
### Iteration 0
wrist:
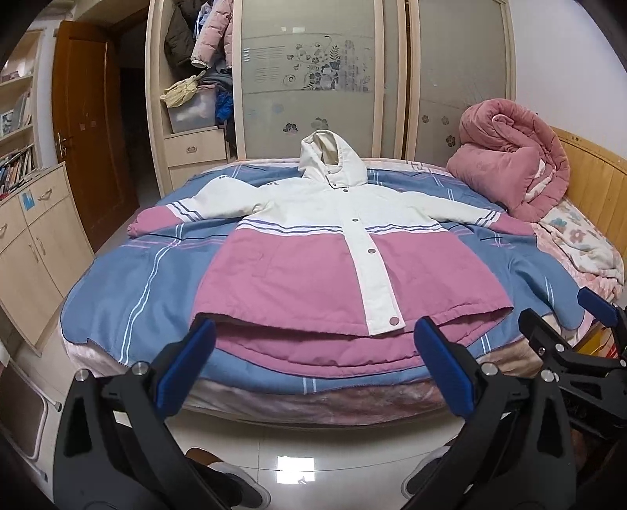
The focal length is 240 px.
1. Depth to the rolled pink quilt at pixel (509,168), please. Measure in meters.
0.711
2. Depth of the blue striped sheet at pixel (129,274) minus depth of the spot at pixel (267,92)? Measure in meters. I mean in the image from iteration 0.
-0.688
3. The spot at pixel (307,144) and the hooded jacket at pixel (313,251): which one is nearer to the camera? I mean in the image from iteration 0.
hooded jacket at pixel (313,251)

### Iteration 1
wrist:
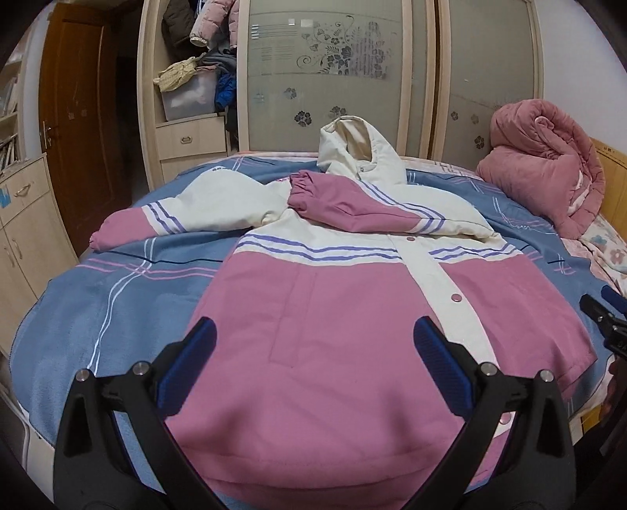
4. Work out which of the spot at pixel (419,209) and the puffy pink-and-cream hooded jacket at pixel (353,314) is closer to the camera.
puffy pink-and-cream hooded jacket at pixel (353,314)
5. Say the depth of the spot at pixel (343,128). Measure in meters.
0.680
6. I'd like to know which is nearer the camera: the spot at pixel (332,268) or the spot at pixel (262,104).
spot at pixel (332,268)
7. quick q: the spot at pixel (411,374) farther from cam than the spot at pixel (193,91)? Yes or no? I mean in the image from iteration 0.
No.
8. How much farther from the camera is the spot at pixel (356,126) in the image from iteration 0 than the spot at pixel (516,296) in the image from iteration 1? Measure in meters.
0.961
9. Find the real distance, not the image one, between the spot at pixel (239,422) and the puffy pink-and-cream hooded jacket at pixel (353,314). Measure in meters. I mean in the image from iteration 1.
0.151
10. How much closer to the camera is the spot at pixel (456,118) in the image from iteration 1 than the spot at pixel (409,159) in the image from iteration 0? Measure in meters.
0.338
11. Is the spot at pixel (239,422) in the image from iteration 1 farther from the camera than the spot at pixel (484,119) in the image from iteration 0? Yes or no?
No.
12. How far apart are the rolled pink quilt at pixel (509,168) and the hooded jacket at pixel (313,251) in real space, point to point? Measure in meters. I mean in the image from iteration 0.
0.915
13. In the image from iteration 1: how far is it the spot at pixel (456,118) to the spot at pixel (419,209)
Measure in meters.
0.994
